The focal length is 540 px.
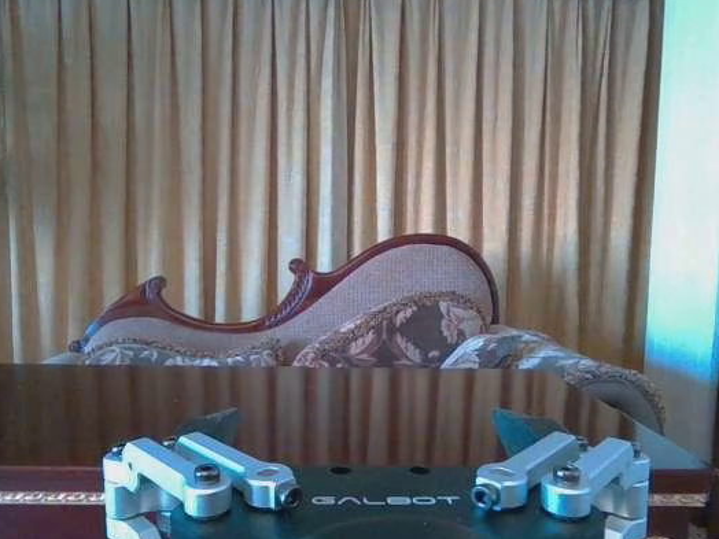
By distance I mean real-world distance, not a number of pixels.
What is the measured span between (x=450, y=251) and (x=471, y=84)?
3.389ft

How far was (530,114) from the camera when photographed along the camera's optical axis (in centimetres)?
274.8

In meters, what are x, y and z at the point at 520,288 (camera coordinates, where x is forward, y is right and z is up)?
(2.782, 0.827, -0.100)

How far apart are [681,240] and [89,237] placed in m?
2.65

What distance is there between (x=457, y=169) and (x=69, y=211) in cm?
193.3

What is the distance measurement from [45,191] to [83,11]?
87.3 centimetres

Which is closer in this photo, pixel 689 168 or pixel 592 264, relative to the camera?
pixel 689 168

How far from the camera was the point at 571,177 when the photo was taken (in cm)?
274.5

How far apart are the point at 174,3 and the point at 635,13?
7.455 ft

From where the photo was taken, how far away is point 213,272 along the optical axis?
2.66m

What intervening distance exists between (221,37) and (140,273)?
3.980 feet

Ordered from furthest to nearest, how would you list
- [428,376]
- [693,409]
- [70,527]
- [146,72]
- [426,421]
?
1. [146,72]
2. [693,409]
3. [428,376]
4. [426,421]
5. [70,527]

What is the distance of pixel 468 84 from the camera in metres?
2.73

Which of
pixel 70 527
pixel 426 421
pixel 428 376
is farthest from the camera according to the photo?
pixel 428 376

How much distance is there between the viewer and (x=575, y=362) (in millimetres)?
1431

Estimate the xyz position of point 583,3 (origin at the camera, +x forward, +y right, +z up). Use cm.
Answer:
(274.8, 111.2, 132.0)

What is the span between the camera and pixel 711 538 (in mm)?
1909

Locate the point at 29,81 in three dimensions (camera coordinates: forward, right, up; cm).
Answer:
(254.5, -158.0, 90.2)

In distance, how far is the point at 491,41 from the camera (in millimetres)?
2722

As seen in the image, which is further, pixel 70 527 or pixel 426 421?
pixel 426 421

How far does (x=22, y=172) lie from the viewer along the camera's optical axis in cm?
256.1

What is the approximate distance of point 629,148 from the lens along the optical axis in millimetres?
2774
